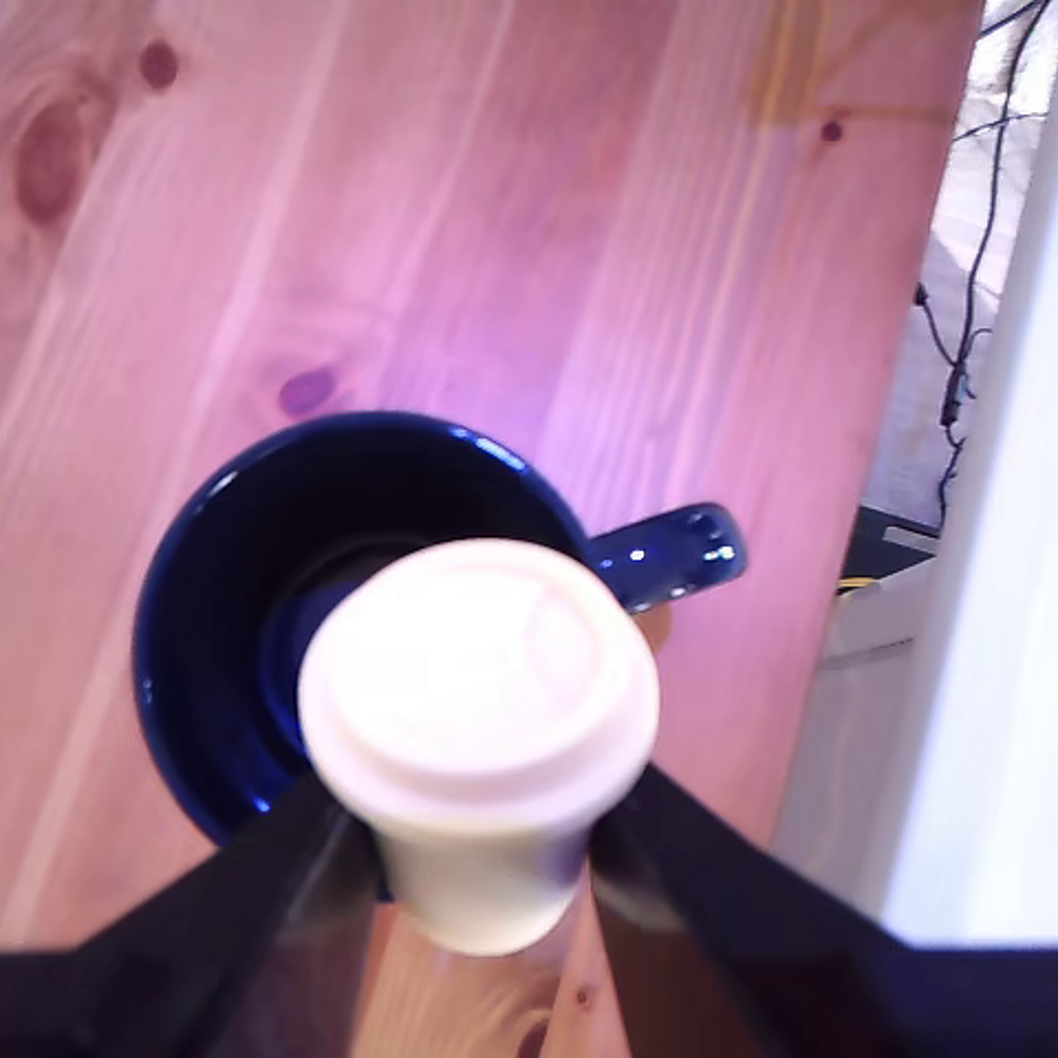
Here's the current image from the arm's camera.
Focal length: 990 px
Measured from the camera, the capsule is 9.6 centimeters away.
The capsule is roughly 3.3 centimeters across.
